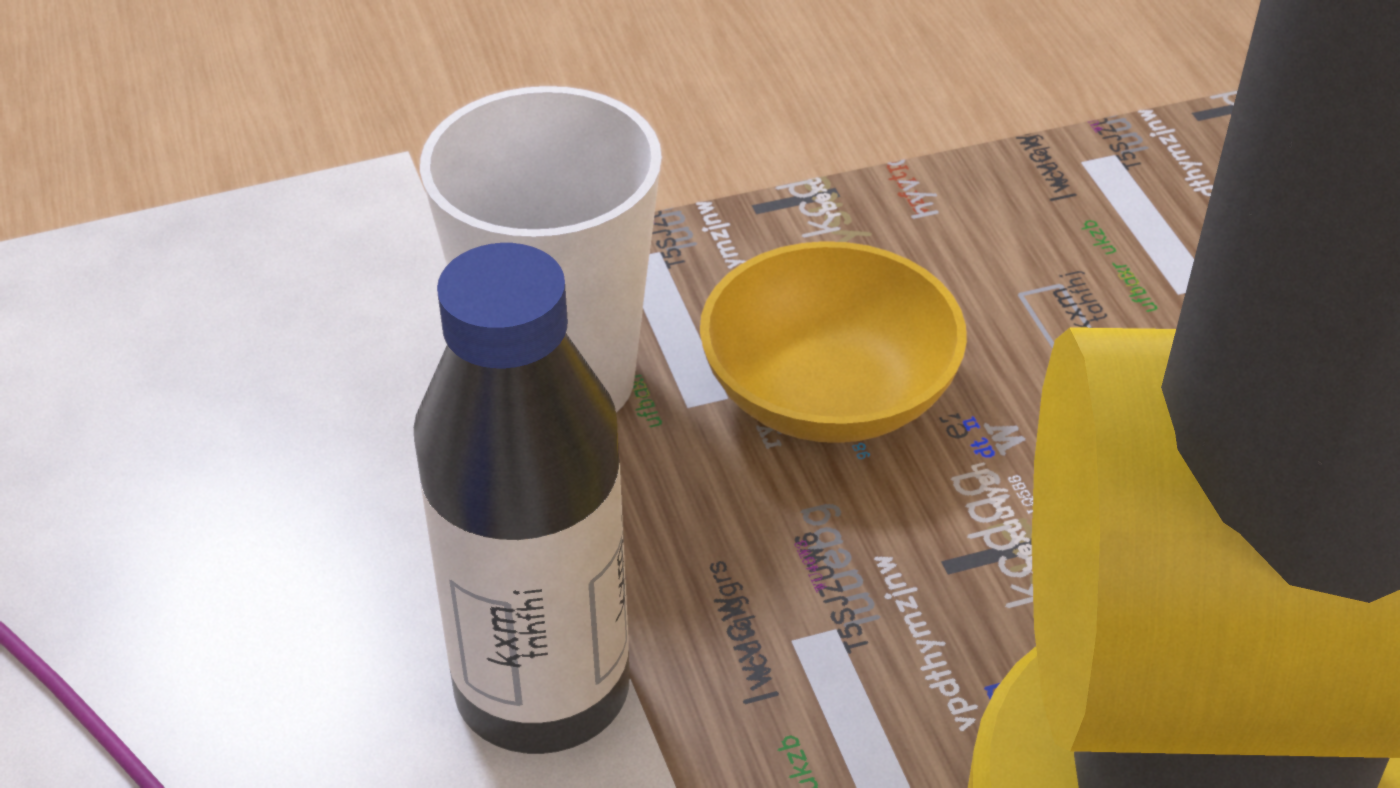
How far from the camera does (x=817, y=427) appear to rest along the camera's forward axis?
611mm

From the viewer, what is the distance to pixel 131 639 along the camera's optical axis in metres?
0.582

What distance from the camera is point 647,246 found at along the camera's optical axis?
0.605 metres

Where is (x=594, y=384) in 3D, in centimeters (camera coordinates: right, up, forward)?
(-2.6, 0.2, 48.8)

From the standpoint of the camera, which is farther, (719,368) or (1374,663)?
(719,368)

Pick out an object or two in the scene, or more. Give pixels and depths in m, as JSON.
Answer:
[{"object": "cup", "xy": [557, 184], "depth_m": 0.638}]

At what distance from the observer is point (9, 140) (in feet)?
5.931

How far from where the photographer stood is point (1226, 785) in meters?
0.449

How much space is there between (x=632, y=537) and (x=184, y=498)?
0.467 feet

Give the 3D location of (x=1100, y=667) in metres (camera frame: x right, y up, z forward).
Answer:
(0.082, -0.056, 0.402)

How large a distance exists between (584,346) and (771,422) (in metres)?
0.063

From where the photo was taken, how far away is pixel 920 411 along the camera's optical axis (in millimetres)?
619

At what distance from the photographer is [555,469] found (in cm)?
47.8

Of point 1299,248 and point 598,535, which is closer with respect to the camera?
point 1299,248

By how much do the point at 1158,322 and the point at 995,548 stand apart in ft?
0.401

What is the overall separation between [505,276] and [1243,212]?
18.3 centimetres

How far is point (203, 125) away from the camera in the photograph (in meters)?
1.822

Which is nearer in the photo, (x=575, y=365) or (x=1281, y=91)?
(x=1281, y=91)
